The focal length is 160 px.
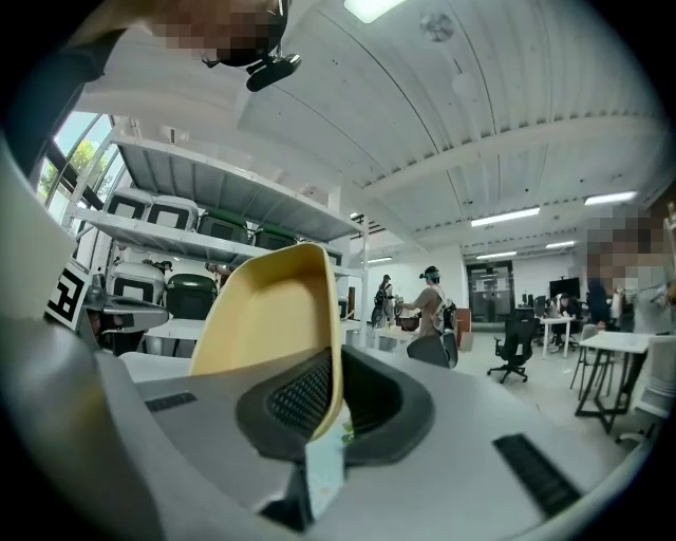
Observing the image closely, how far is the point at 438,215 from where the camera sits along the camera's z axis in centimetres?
271.8

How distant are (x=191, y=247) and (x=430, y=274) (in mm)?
2356

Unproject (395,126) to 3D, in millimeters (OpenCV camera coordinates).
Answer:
(571, -1407, 1212)

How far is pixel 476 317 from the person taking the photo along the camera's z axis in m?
3.998

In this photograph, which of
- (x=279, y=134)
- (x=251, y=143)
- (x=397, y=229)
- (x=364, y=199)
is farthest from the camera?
(x=397, y=229)

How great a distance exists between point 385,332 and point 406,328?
0.316 metres

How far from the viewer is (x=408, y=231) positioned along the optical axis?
10.946 ft

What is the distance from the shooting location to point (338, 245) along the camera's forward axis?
71.22 inches

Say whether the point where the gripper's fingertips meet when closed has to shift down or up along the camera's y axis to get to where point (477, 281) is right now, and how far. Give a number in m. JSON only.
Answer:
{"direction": "down", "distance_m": 0.395}

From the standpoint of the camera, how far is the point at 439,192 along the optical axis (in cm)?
209.8

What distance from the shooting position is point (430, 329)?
1687 mm

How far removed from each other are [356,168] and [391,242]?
8.592ft

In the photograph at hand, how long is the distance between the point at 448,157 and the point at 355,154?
1078mm

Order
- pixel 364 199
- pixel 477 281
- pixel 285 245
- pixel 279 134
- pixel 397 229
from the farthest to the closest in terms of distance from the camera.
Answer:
1. pixel 477 281
2. pixel 397 229
3. pixel 364 199
4. pixel 279 134
5. pixel 285 245

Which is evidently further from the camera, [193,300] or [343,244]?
[343,244]

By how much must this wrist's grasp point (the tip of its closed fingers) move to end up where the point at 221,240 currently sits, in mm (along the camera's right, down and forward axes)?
(-537, -179, 528)

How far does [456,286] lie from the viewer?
3.582 meters

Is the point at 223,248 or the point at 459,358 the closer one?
the point at 223,248

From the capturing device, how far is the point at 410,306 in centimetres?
190.2

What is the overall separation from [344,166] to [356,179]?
293 mm

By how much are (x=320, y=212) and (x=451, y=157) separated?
5.343 ft

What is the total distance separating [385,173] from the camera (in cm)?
192.3

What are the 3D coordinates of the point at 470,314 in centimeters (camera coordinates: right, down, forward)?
(333.1, 117.9, 321.4)

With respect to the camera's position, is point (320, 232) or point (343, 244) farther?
point (343, 244)

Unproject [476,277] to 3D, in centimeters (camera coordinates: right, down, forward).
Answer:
(443.0, 31.5, 409.9)

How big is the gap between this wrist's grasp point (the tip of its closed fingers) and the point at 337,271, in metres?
1.010

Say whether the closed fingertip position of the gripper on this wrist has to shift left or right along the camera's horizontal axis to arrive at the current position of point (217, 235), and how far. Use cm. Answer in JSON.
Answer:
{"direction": "left", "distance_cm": 66.6}
